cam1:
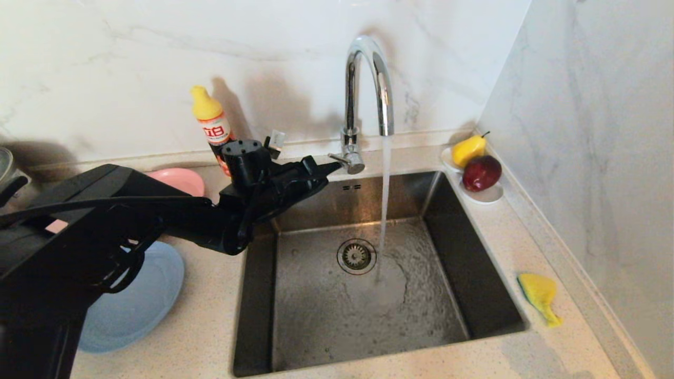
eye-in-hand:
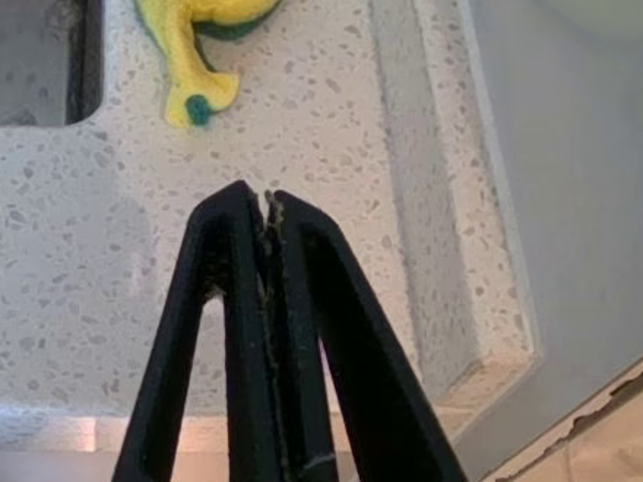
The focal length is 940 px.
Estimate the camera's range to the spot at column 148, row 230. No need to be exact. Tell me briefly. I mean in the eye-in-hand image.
Around 12 in.

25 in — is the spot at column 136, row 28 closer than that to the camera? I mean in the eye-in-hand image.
yes

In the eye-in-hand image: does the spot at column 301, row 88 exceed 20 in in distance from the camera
no

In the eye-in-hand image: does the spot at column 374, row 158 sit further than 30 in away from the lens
no

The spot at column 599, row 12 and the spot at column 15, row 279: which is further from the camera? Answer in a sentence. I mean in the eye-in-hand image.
The spot at column 15, row 279 is further away.

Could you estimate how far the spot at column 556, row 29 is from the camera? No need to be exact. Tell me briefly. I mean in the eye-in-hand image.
About 10 in from the camera.

